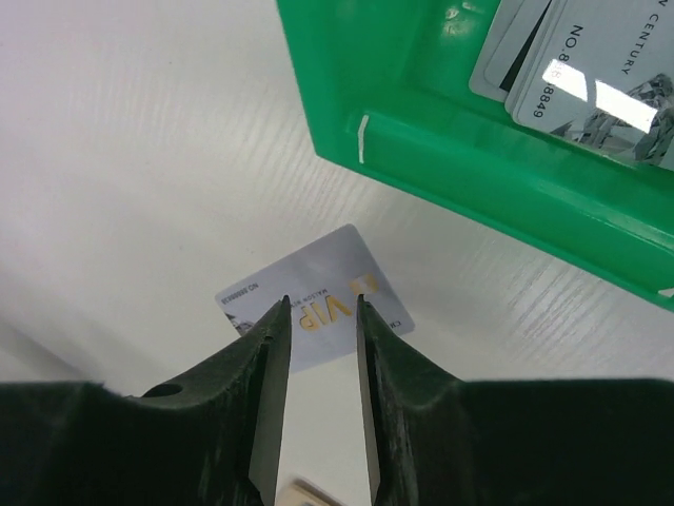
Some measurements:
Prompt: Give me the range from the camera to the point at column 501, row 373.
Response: About 169 millimetres.

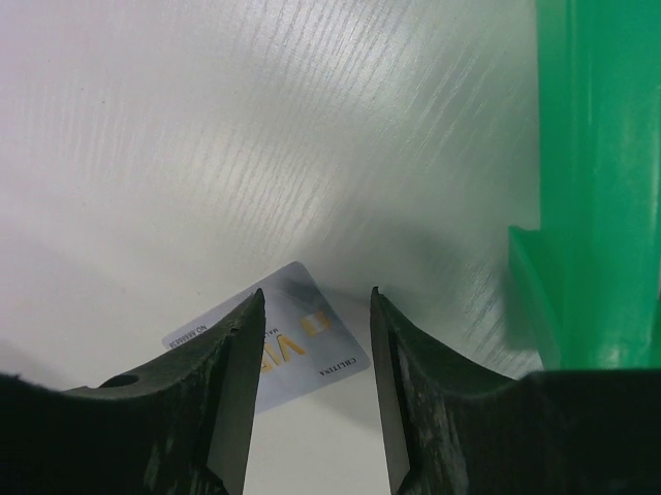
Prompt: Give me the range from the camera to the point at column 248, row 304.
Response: About 131 millimetres.

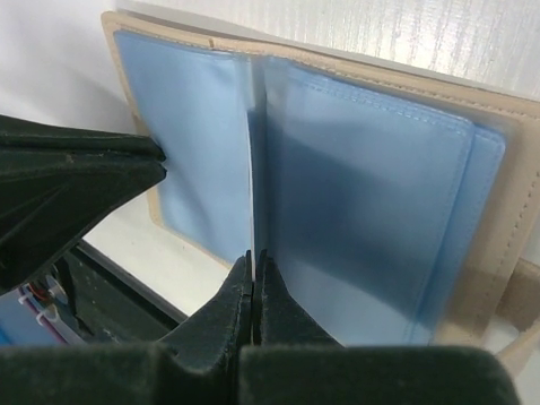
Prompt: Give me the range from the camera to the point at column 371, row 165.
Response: About 126 millimetres.

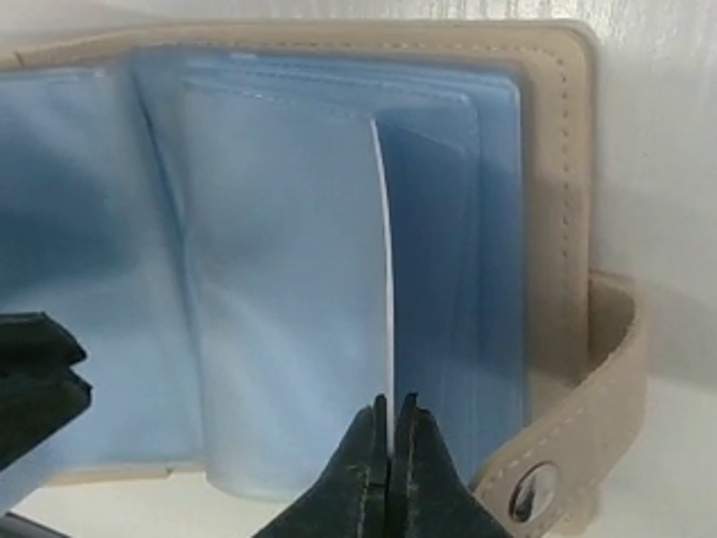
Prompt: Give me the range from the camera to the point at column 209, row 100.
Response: About 164 millimetres.

